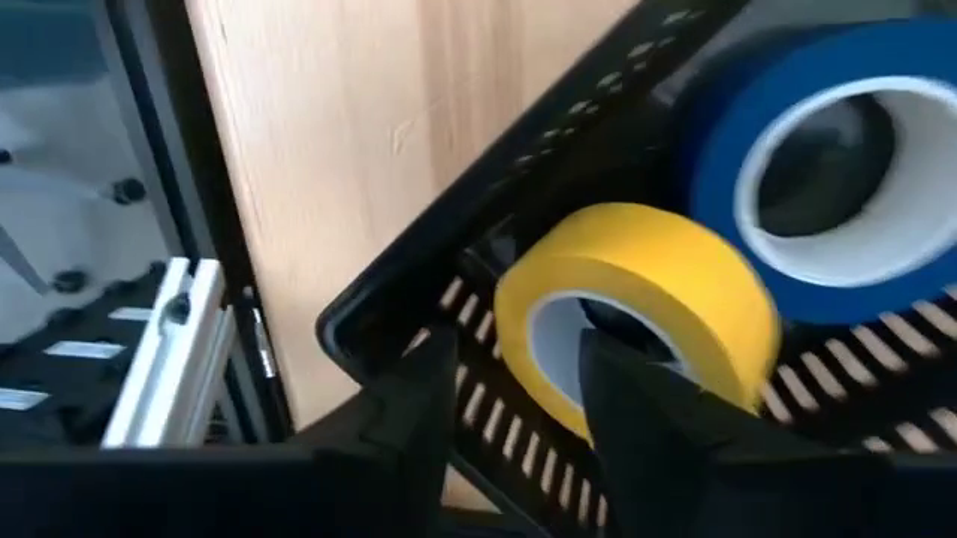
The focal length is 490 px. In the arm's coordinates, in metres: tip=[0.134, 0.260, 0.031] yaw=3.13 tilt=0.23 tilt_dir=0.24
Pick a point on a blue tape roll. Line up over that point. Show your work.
Blue tape roll: at (848, 274)
Where the gripper would land: (528, 333)
Offset right in the image ≈ 0.075 m
Offset up in the image ≈ 0.013 m
Image right, in the arm's axes = (cos(yaw), sin(yaw)) = (cos(3.13), sin(3.13)) = (-1.000, 0.012)
Image up, in the arm's axes = (-sin(yaw), cos(yaw)) = (-0.012, -1.000)
Move = offset right · image right + offset up · image up = 0.075 · (-1.000, 0.012) + 0.013 · (-0.012, -1.000) = (-0.075, -0.012) m
Target = tip + move = (0.134, 0.260) + (-0.075, -0.012) = (0.059, 0.248) m
Distance to move = √((-0.075)² + (-0.012)²) = 0.076 m
Lined up already (within 0.02 m)? 0.076 ≥ 0.02, so no
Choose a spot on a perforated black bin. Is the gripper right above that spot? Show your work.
Perforated black bin: at (862, 386)
Where the gripper would land: (528, 333)
Offset right in the image ≈ 0.085 m
Offset up in the image ≈ -0.018 m
Image right, in the arm's axes = (cos(yaw), sin(yaw)) = (cos(3.13), sin(3.13)) = (-1.000, 0.012)
Image up, in the arm's axes = (-sin(yaw), cos(yaw)) = (-0.012, -1.000)
Move = offset right · image right + offset up · image up = 0.085 · (-1.000, 0.012) + (-0.018) · (-0.012, -1.000) = (-0.085, 0.019) m
Target = tip + move = (0.134, 0.260) + (-0.085, 0.019) = (0.049, 0.279) m
Distance to move = √((-0.085)² + 0.019²) = 0.087 m
Lined up (within 0.02 m)? 0.087 ≥ 0.02, so no
